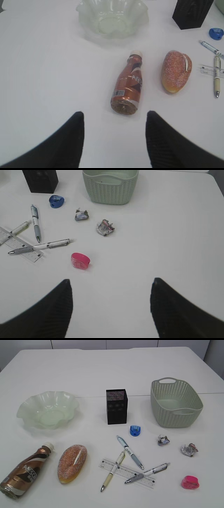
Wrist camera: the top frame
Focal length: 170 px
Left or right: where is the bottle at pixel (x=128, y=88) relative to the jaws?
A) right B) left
A
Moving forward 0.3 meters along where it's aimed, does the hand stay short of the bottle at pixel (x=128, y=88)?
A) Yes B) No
B
